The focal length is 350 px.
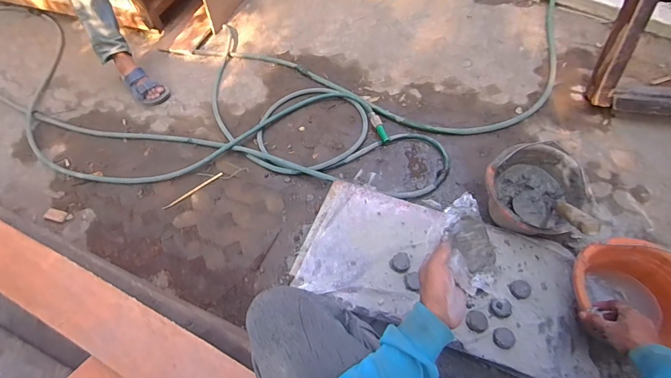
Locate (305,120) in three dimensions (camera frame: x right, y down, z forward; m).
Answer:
(-0.107, -0.248, 1.266)

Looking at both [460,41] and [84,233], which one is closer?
[84,233]

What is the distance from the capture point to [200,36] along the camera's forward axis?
152.2 centimetres

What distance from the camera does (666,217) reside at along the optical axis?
965mm

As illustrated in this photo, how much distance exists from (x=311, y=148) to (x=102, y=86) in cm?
93.3

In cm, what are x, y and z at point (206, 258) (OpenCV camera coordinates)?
(-36.8, 19.8, 99.5)

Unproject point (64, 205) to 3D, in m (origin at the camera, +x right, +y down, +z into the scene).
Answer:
(-0.864, 0.054, 1.106)

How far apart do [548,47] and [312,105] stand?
3.117ft

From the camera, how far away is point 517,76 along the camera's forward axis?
131.5cm

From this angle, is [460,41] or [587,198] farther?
[460,41]

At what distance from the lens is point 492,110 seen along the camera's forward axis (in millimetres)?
1221

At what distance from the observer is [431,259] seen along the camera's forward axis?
488 mm

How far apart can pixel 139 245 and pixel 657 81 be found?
176.6 centimetres

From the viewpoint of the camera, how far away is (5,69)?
1.504 metres

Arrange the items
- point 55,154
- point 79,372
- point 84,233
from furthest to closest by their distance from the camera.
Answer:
1. point 55,154
2. point 84,233
3. point 79,372

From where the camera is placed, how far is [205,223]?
1059 mm

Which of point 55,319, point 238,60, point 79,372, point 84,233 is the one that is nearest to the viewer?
point 79,372

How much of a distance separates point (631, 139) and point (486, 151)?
1.382 ft

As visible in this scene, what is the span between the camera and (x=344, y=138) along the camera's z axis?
120.7 centimetres

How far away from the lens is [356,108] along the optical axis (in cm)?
126.9

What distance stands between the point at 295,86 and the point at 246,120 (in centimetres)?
24.0

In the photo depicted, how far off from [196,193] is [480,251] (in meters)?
0.890

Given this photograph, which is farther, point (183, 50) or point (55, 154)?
point (183, 50)
